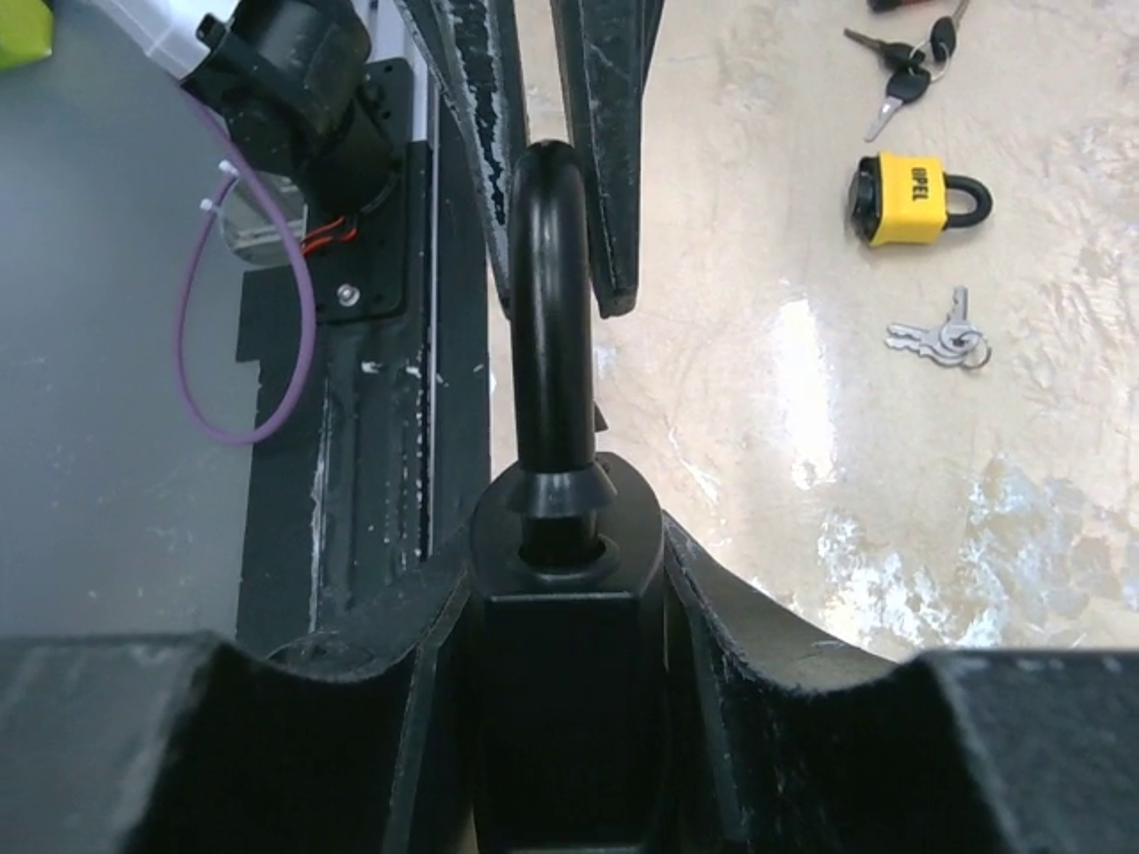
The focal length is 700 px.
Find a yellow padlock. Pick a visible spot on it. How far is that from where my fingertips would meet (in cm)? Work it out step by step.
Where the fingertips would meet: at (577, 522), depth ≈ 14.9 cm
Yellow padlock: at (899, 194), depth ≈ 36.6 cm
Forward = object depth − fingertip depth = 36.6 − 14.9 = 21.7 cm
Right of the fingertips ≈ 16.8 cm
Down from the fingertips ≈ -14.6 cm
Total distance = √(forward² + right² + down²) = √(21.7² + 16.8² + (-14.6)²) = 31.1 cm
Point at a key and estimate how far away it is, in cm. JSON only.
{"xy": [908, 84], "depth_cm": 41.1}
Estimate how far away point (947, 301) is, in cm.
37.5
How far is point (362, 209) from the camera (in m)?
0.446
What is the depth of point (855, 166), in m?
0.408
